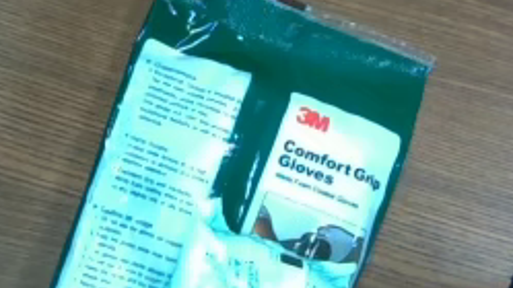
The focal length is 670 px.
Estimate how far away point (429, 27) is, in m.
0.334
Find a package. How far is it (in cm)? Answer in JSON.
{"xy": [258, 130], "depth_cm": 30.0}
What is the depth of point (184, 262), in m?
0.276
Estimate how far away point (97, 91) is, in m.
0.309
